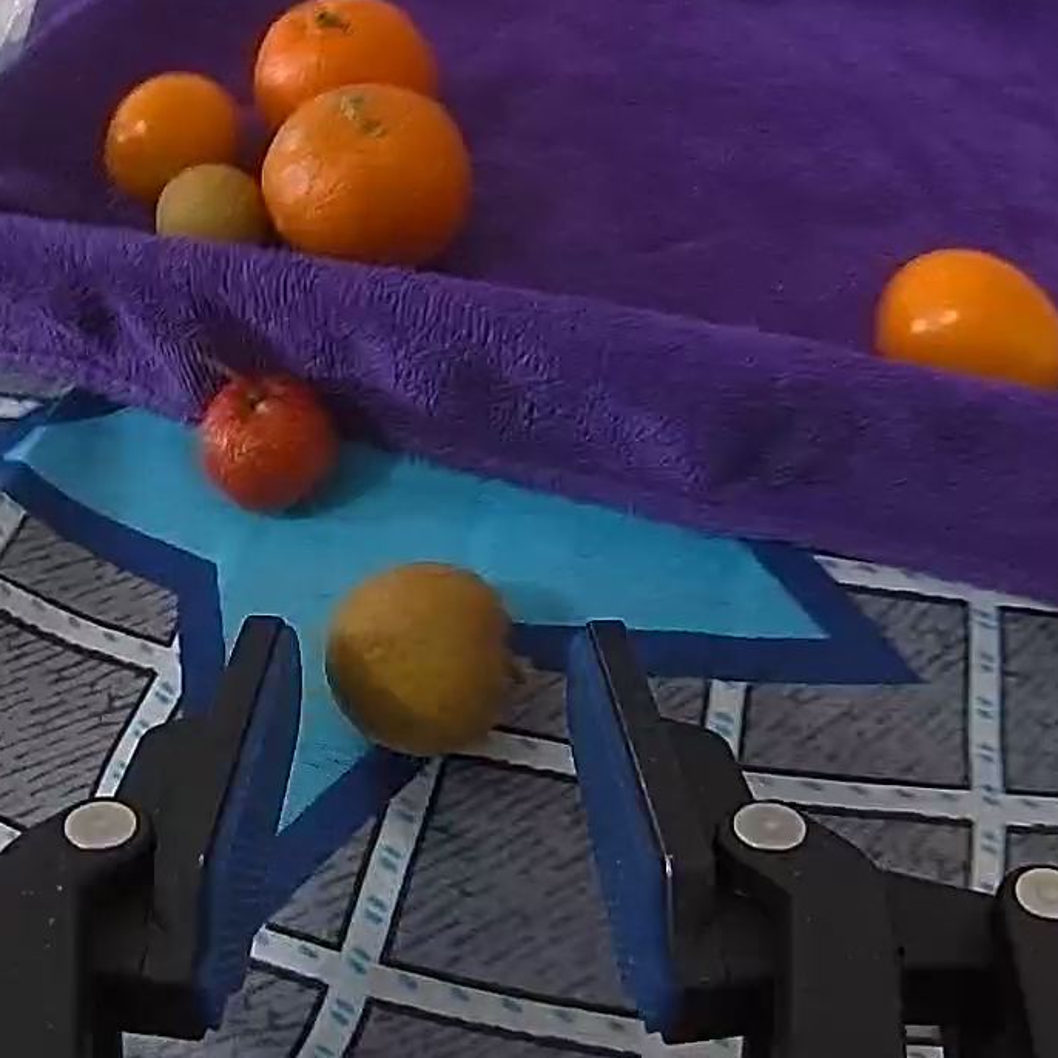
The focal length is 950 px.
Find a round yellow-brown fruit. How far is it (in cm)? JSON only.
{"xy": [423, 657], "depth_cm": 12.3}
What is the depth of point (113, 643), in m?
0.15
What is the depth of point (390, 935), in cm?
11.6
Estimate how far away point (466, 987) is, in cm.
11.0
